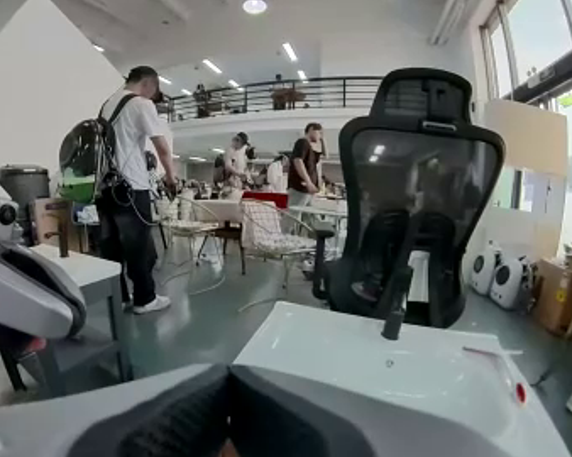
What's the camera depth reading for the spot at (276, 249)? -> Approx. 1.46 meters.
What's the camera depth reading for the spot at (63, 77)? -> Approx. 2.33 meters.
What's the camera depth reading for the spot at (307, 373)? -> Approx. 0.46 meters.
